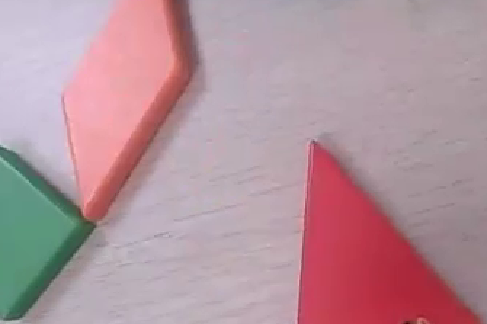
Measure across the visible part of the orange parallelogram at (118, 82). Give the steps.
True size ≈ 2.8 cm
Endpoints: (81, 59), (169, 113)
Size in pixels = √((169 − 81)² + (113 − 59)²) = 103 px
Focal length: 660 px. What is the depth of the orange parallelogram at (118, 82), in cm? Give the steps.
Depth = focal length × true size ÷ size in pixels = 660 × 2.8 ÷ 103 = 17.9 cm
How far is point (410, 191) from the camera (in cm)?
17.5
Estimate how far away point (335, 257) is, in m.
0.173
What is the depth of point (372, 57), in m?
0.177
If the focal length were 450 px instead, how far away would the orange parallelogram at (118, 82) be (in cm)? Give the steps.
Depth = focal length × true size ÷ size in pixels = 450 × 2.8 ÷ 103 = 12.2 cm
